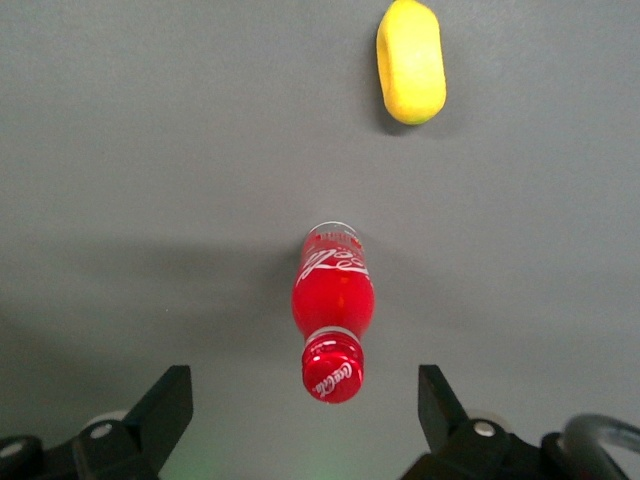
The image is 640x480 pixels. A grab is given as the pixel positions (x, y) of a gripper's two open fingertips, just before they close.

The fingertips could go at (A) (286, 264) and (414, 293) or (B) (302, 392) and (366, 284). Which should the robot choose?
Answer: B

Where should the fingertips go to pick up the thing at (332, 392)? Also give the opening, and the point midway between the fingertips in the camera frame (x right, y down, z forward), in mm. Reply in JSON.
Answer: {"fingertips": [[282, 343], [382, 339]], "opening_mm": 49, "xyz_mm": [4, 50, 191]}

